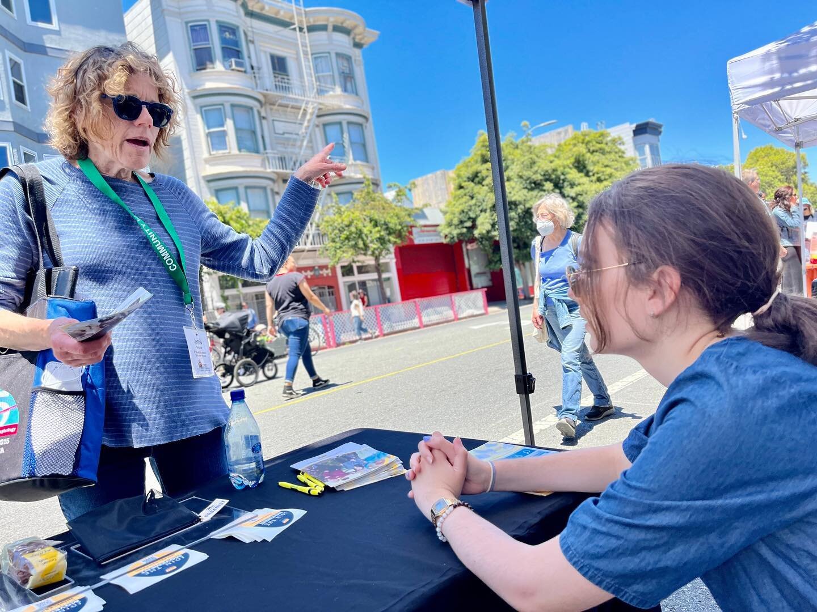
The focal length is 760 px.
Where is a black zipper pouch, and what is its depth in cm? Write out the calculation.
Location: (130, 525)
Edges: (76, 538), (194, 511)
Size in pixels = sqrt((194 - 76)**2 + (538 - 511)**2) = 121 px
True size ~ 18.9 cm
Distance from the camera = focal length * true size / size in pixels = 760 * 18.9 / 121 = 118.7 cm
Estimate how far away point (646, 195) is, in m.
1.007
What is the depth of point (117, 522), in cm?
119.3
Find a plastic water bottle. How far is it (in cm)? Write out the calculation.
Location: (243, 445)
Edges: (237, 389), (248, 486)
Size in pixels = sqrt((248 - 237)**2 + (486 - 389)**2) = 98 px
True size ~ 17.8 cm
Distance from the camera = focal length * true size / size in pixels = 760 * 17.8 / 98 = 138.0 cm
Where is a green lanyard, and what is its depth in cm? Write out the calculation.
Location: (146, 228)
Edges: (88, 159), (191, 317)
Size in pixels = sqrt((191 - 88)**2 + (317 - 159)**2) = 189 px
True size ~ 36.0 cm
Distance from the camera = focal length * true size / size in pixels = 760 * 36.0 / 189 = 144.8 cm
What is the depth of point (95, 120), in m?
1.401
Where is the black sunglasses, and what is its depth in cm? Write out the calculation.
Location: (135, 109)
Edges: (100, 97), (170, 117)
Size in pixels = sqrt((170 - 100)**2 + (117 - 97)**2) = 73 px
True size ~ 13.7 cm
Distance from the camera = focal length * true size / size in pixels = 760 * 13.7 / 73 = 142.6 cm
